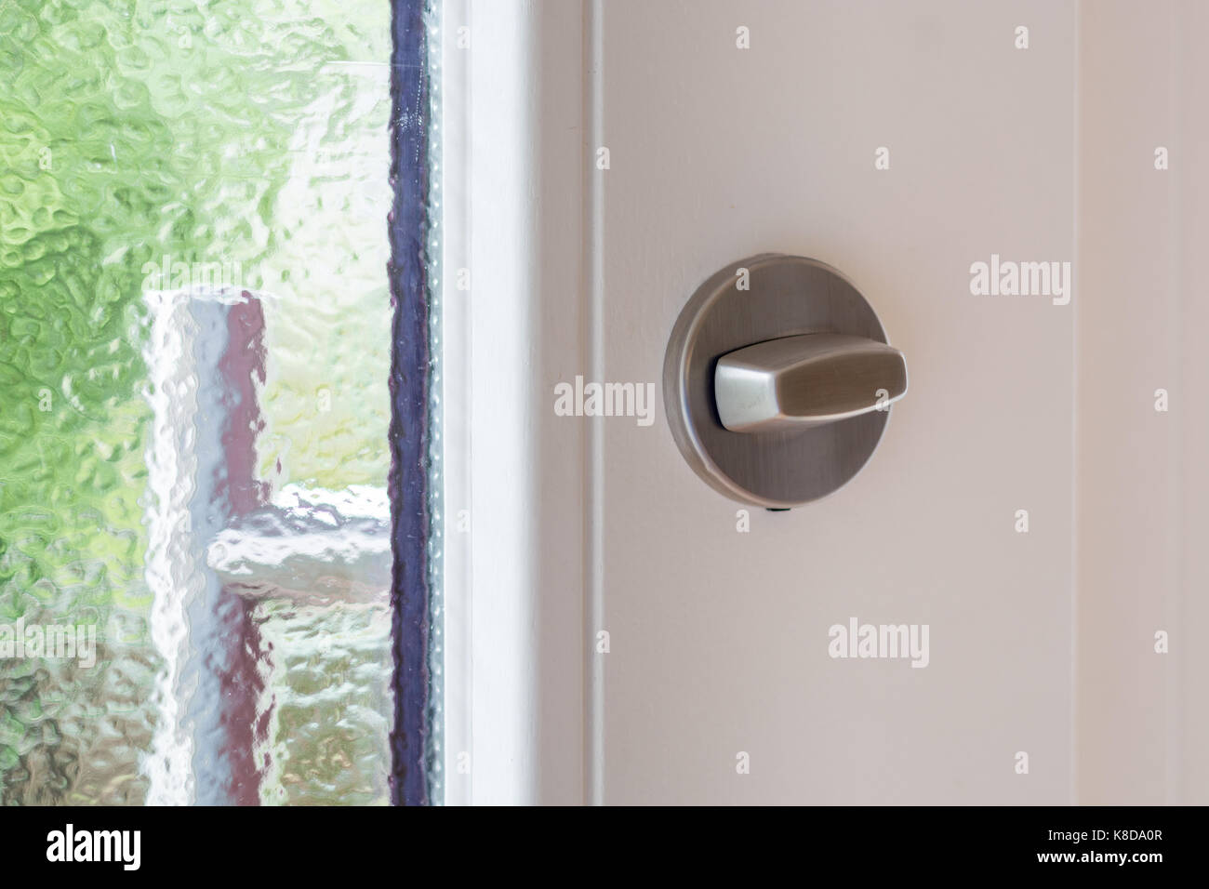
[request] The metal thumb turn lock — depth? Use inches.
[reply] 10.0
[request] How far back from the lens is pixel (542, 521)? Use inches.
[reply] 10.4
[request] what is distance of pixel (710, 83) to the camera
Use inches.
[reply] 10.7
